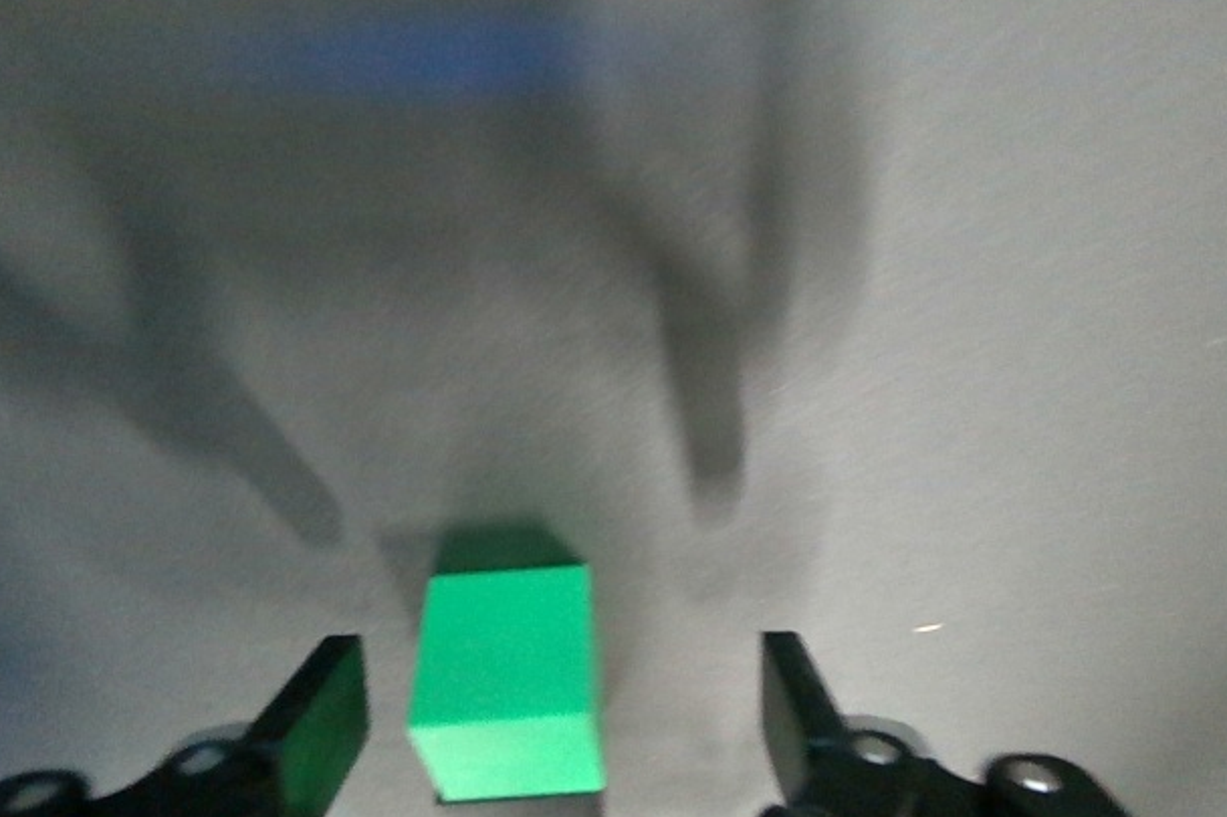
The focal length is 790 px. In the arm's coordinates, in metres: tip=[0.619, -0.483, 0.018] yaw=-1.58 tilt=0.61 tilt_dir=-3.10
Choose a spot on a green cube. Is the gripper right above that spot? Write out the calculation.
Green cube: pixel (507, 676)
Spot straight below the gripper: (564, 693)
Error right in the picture ≈ -0.009 m
Error up in the picture ≈ 0.021 m
Picture right, in the arm's axes = (cos(yaw), sin(yaw)) = (cos(-1.58), sin(-1.58)) = (-0.009, -1.000)
Picture up, in the arm's axes = (-sin(yaw), cos(yaw)) = (1.000, -0.009)
Move = error right × picture right + error up × picture up = -0.009 × (-0.009, -1.000) + 0.021 × (1.000, -0.009) = (0.021, 0.009) m
Goal = tip + move = (0.619, -0.483) + (0.021, 0.009) = (0.640, -0.474) m
Distance to move = √(0.021² + 0.009²) = 0.023 m
Lined up (within 0.02 m)? 0.023 ≥ 0.02, so no
